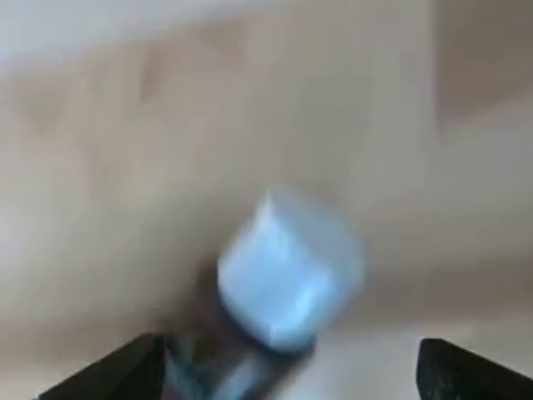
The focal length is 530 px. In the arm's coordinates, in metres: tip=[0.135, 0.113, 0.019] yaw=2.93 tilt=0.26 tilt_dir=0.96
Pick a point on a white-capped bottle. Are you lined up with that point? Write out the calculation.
White-capped bottle: at (267, 306)
Where the gripper would land: (299, 333)
Error right in the image ≈ -0.007 m
Error up in the image ≈ 0.006 m
Image right, in the arm's axes = (cos(yaw), sin(yaw)) = (cos(2.93), sin(2.93)) = (-0.978, 0.210)
Image up, in the arm's axes = (-sin(yaw), cos(yaw)) = (-0.210, -0.978)
Move = error right × image right + error up × image up = -0.007 × (-0.978, 0.210) + 0.006 × (-0.210, -0.978) = (0.006, -0.007) m
Target = tip + move = (0.135, 0.113) + (0.006, -0.007) = (0.141, 0.106) m
Distance to move = √(0.006² + (-0.007)²) = 0.009 m
Lined up (within 0.02 m)? 0.009 < 0.02, so yes
